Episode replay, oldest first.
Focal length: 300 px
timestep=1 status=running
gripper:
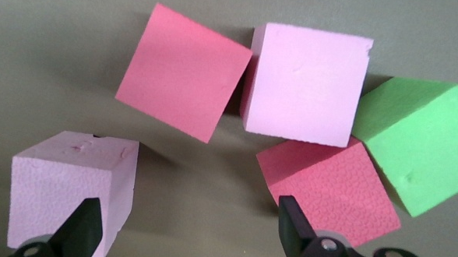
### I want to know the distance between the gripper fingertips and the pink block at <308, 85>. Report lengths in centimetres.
9.0

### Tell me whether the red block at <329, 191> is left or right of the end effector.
right

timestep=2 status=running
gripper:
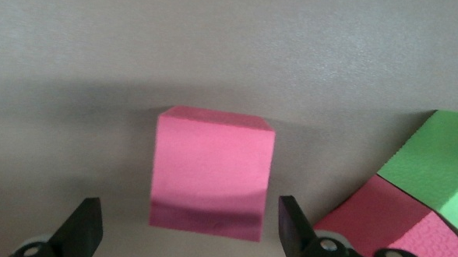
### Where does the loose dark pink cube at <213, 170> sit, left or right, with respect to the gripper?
right

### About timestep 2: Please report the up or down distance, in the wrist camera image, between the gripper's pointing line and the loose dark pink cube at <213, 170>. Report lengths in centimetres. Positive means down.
-2.1

